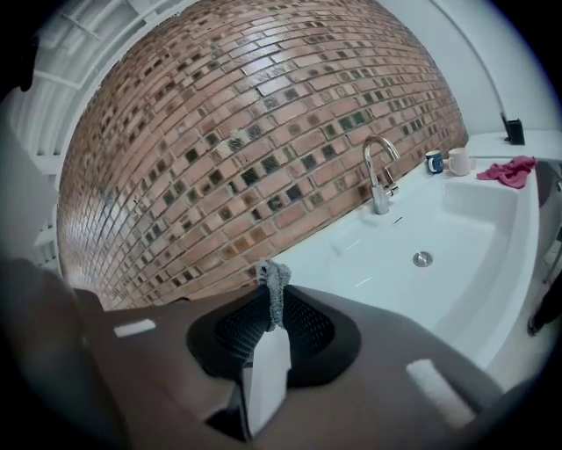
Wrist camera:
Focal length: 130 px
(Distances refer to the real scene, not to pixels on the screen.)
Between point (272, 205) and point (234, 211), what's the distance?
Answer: approx. 13.5 cm
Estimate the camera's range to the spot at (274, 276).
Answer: approx. 10.5 cm
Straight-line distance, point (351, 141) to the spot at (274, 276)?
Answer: approx. 51.2 cm
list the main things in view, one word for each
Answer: faucet, sink, mugs, cloth, bricks, drain, gripper
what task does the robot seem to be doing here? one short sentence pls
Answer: It seems to be tidying or cleaning around a sink.
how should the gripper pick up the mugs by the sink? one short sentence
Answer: Grip one mug at a time gently by its side or handle and keep it upright so it doesn't knock the other.
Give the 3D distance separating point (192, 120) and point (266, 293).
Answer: approx. 56.6 cm
